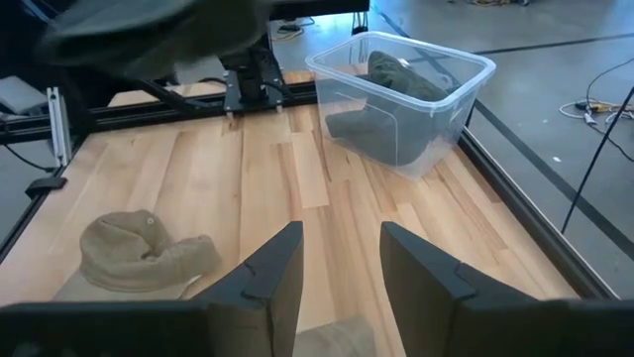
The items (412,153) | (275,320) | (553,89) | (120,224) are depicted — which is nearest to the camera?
(275,320)

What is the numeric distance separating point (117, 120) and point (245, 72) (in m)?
0.298

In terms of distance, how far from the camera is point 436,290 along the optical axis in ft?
0.224

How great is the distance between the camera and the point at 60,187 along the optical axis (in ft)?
1.835

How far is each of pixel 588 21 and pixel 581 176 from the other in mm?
2704

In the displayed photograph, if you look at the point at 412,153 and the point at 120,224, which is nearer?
the point at 120,224

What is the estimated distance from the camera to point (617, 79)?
239.7cm

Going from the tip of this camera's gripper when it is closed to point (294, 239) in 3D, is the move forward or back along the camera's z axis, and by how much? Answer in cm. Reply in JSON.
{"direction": "back", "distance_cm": 2.0}

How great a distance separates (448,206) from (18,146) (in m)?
0.853

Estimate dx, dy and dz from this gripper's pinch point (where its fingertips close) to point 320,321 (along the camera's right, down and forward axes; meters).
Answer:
(-0.005, 0.139, 0.250)

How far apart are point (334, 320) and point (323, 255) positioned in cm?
8.8

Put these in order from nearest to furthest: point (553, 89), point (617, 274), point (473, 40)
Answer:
point (617, 274) → point (553, 89) → point (473, 40)

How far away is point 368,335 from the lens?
0.334 meters

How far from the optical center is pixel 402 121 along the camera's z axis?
44.5 centimetres

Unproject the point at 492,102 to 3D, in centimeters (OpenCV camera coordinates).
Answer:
(127.6, -56.1, 230.1)

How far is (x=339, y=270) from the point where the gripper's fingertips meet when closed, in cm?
31.3

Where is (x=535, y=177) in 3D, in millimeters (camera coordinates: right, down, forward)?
(1181, -21, 1714)

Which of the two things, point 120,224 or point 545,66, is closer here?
point 120,224

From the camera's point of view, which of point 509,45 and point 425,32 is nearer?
point 509,45

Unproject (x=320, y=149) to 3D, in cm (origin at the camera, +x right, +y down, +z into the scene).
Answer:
(0.9, -5.8, 59.4)

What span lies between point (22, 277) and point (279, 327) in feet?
1.767

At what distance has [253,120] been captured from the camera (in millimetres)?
682

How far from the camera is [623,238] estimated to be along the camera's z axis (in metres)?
1.394

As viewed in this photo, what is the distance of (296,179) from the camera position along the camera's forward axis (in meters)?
0.535

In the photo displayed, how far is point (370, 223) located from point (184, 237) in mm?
267

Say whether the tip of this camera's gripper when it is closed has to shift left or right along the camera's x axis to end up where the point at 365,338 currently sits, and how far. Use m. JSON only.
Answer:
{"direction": "right", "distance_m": 0.040}

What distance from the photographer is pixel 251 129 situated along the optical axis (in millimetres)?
657
